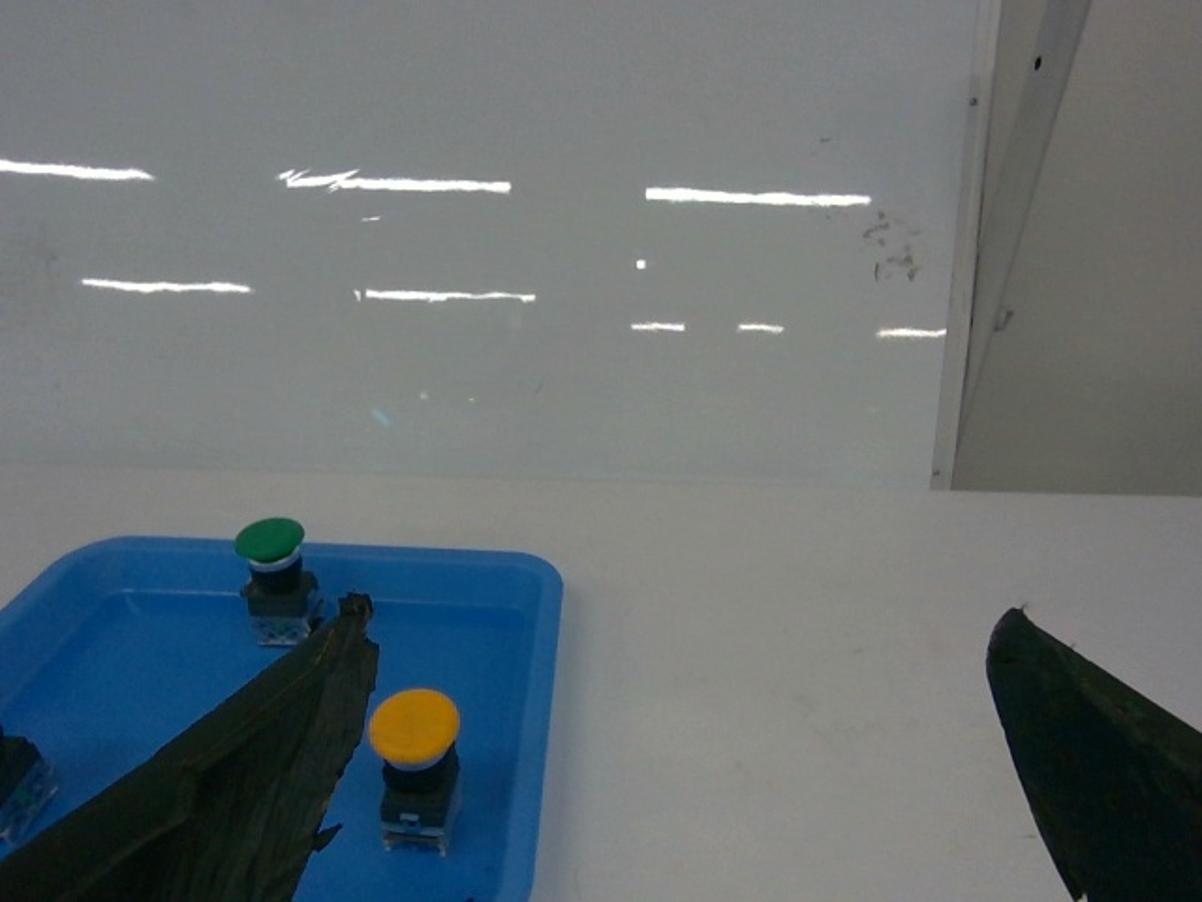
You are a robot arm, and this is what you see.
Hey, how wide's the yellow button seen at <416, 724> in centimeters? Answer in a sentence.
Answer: Width-wise, the yellow button seen at <416, 724> comes in at 3.7 cm.
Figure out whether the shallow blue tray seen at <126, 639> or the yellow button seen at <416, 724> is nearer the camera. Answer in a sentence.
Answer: Between the yellow button seen at <416, 724> and the shallow blue tray seen at <126, 639>, the lens is nearest to the yellow button.
